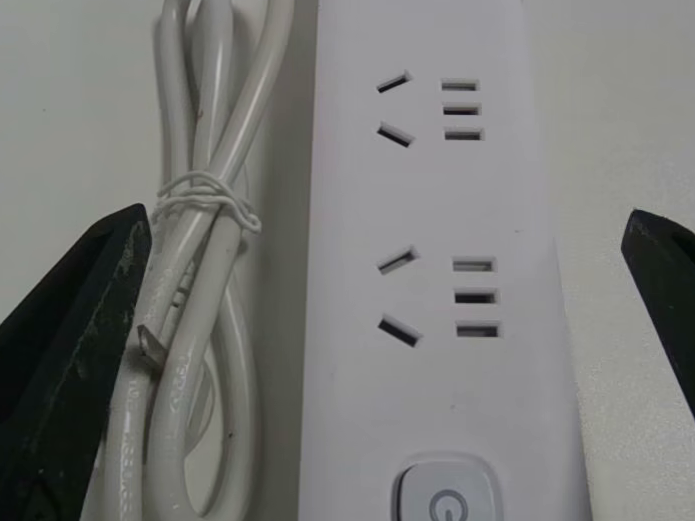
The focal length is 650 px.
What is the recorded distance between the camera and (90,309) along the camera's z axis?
0.300 ft

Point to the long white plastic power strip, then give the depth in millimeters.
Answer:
(438,214), 126 millimeters

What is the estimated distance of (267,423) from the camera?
14.3 cm

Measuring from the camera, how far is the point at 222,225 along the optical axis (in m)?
0.144

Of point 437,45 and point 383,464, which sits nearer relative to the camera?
point 383,464

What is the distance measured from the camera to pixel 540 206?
4.98 inches

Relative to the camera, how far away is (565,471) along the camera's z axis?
0.108 meters

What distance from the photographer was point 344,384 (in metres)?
0.112

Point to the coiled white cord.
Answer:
(208,214)

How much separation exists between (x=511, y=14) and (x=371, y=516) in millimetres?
111

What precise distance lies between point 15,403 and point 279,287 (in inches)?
3.17

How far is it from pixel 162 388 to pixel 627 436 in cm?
10.2

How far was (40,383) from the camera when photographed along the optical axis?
7.9 cm

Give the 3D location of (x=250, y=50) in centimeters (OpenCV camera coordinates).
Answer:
(-2.7, -5.9, 17.8)

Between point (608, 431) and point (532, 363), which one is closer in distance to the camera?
point (532, 363)

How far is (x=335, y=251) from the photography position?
12.3 centimetres

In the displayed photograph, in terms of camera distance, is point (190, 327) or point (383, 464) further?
point (190, 327)

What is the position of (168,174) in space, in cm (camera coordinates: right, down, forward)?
(-4.7, -2.3, 16.8)

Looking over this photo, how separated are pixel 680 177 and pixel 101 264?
147 mm
